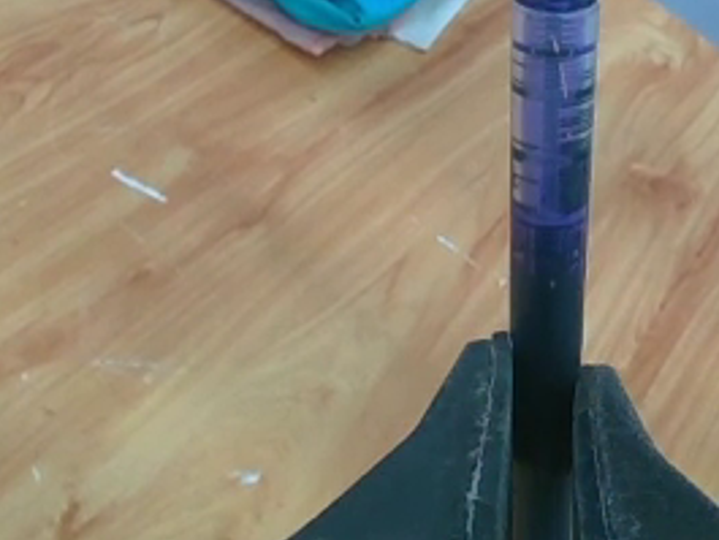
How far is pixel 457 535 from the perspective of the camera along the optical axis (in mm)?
85

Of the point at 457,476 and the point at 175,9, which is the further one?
the point at 175,9

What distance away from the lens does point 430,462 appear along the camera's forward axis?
10.2 cm

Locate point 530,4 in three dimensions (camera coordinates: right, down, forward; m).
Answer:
(0.018, -0.028, 0.109)

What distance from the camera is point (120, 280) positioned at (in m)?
0.458

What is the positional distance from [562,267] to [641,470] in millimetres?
31

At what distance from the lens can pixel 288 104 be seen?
0.543 meters

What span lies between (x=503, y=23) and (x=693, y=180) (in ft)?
0.489

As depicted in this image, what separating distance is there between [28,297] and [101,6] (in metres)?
0.174

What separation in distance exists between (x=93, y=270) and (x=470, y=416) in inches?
14.31

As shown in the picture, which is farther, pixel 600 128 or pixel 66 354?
pixel 600 128

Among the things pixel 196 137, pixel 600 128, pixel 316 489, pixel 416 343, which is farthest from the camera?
pixel 600 128

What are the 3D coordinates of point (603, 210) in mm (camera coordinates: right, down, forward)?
(133, -33, 566)

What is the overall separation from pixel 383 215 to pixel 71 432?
17.8cm

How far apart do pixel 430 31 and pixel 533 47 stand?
1.655ft

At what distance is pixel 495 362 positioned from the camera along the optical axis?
13.5cm

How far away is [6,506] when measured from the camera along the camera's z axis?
0.394 meters

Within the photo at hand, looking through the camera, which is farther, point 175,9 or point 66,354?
point 175,9

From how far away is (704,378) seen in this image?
0.515 m

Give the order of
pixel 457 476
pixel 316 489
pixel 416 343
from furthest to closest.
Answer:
pixel 416 343, pixel 316 489, pixel 457 476

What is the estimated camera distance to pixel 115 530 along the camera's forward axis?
1.304ft

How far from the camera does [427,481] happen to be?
9.8cm

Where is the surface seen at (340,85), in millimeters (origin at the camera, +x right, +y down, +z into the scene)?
(-8, -97, 563)
